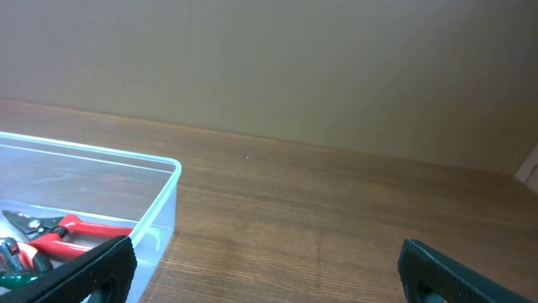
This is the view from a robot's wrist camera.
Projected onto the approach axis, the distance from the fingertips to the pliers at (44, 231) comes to 16.9 cm.
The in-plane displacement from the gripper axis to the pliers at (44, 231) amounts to 25.5 cm left and 14.0 cm down.
